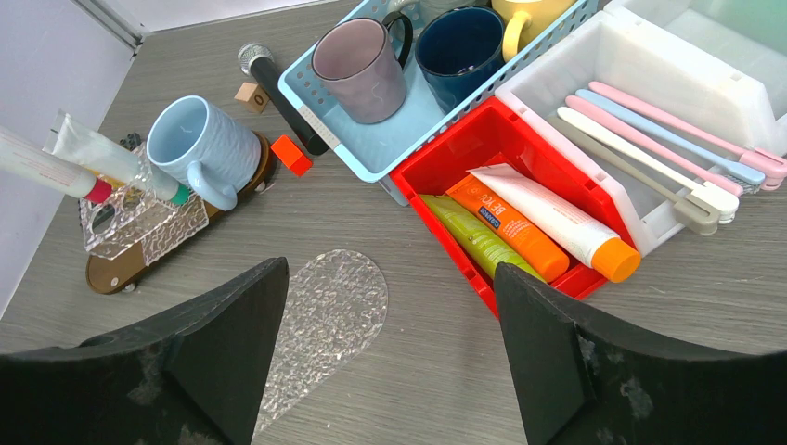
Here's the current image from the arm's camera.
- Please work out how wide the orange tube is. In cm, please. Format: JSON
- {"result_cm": 2.7}
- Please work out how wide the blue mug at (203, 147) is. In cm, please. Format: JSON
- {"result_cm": 12.8}
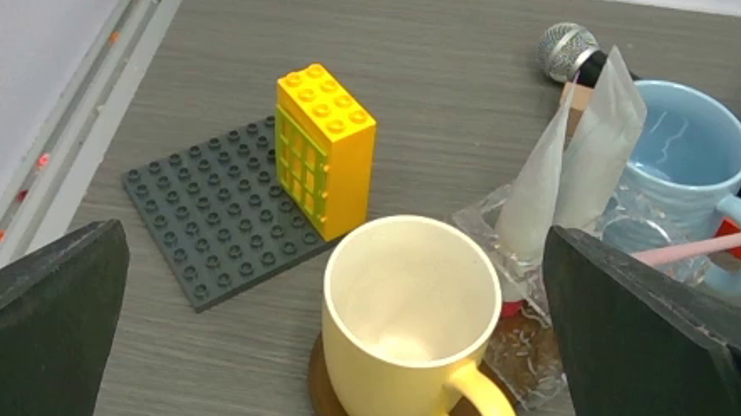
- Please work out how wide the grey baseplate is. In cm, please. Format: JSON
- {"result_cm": 9.3}
